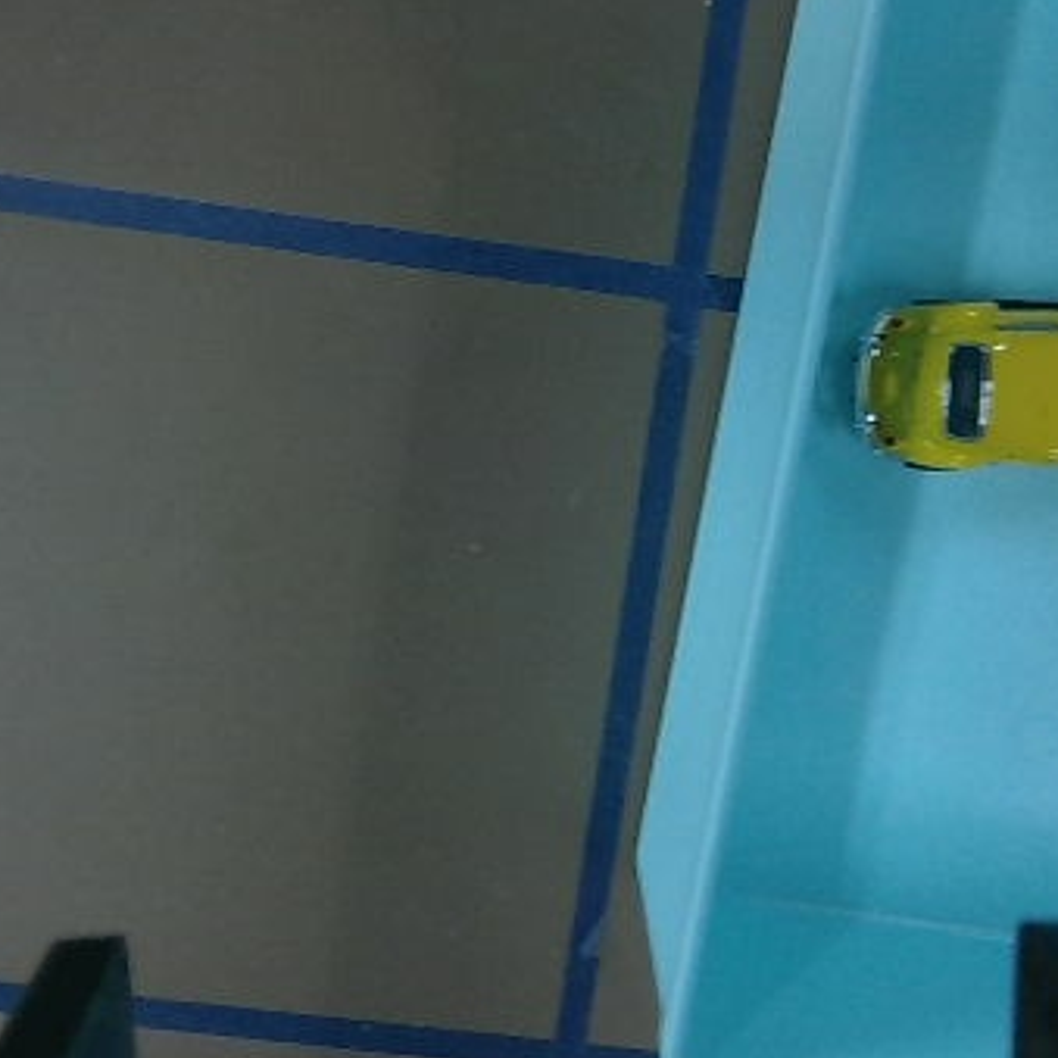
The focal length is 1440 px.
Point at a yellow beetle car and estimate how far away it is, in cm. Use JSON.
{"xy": [965, 382], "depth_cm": 38.4}
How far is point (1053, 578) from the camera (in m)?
0.43
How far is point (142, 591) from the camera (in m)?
0.42
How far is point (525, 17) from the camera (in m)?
0.40
